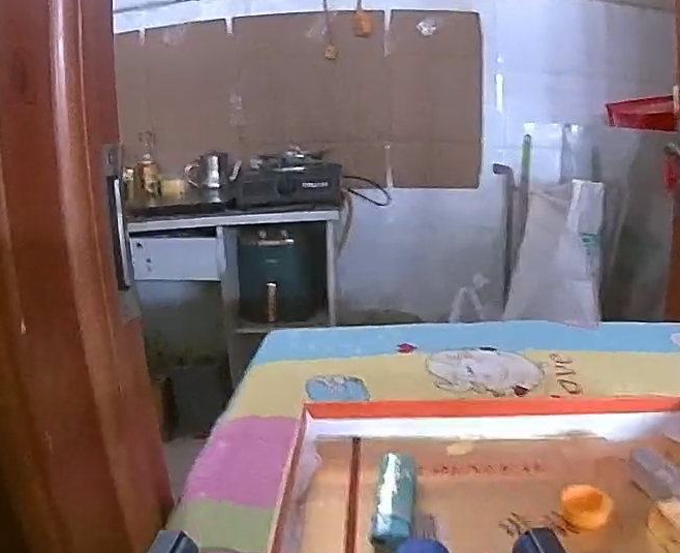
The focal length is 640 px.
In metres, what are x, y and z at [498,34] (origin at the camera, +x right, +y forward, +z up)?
(0.566, 2.163, 0.903)

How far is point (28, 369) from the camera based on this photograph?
0.821 ft

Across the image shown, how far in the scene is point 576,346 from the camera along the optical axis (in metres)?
0.638

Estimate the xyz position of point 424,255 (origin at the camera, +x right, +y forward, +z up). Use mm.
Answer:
(304, 2294, 77)

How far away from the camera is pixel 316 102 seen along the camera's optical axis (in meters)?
2.239

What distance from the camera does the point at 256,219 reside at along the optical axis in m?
1.787

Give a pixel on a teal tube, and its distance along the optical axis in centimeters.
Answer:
[393,497], 35.3 centimeters

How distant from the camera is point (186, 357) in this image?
7.036ft

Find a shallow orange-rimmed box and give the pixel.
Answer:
[297,482]

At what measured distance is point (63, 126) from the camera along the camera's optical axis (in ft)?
0.907

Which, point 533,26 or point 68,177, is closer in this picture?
point 68,177

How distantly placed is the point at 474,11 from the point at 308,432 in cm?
208.7

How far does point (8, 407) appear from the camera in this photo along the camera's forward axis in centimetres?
24.4

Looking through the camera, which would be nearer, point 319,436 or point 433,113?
point 319,436

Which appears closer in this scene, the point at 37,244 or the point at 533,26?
the point at 37,244

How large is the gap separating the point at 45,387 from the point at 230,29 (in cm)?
217.1

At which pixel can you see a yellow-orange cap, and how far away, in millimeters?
(586,504), 338 millimeters

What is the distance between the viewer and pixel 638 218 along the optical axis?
1.739 metres

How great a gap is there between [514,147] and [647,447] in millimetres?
1982

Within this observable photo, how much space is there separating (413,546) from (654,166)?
1.874 meters
